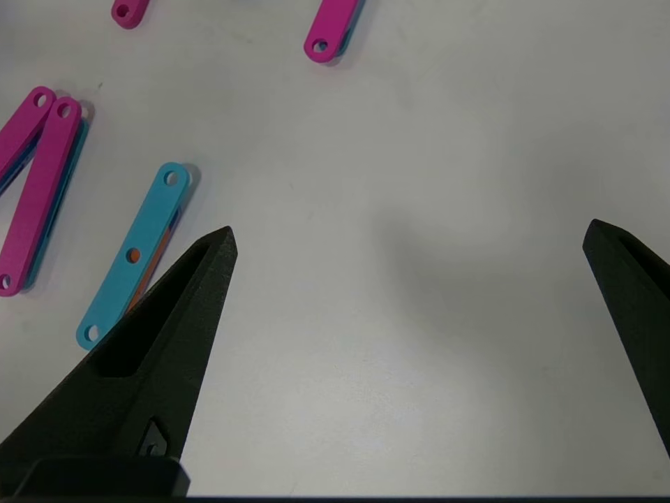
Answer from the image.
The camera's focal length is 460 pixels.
I'd like the distance from the camera to pixel (453, 454). (Unit: metres)
Answer: 0.226 meters
Pixel (153, 26): how much farther than pixel (453, 34), in metres?
Answer: 0.050 meters
For pixel (80, 405) and pixel (572, 321), whose distance to the camera is larger?
Answer: Pixel (572, 321)
Quick one: depth of pixel (553, 59), in metres?
Answer: 0.244 meters
